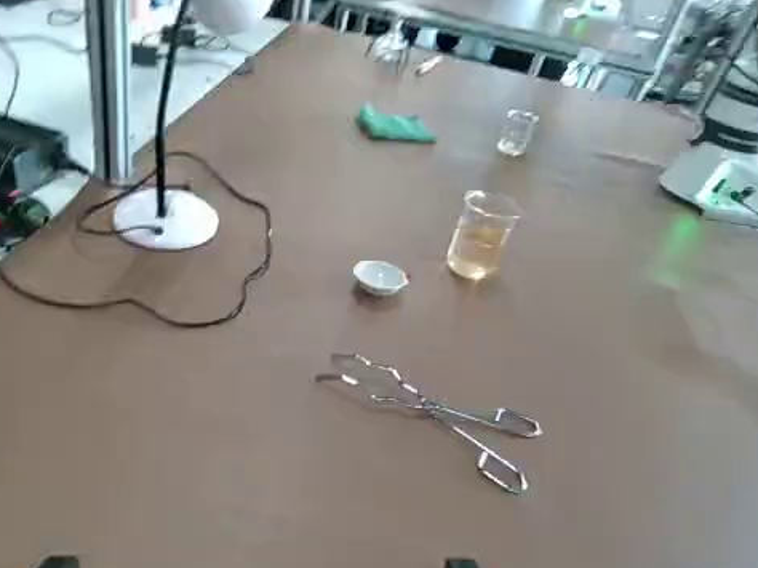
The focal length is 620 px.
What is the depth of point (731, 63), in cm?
110.2
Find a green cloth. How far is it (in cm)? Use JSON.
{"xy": [379, 125], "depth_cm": 121.8}
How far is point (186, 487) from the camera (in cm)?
52.5
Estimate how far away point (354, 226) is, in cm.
92.0
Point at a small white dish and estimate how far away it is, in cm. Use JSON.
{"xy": [379, 277], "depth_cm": 78.7}
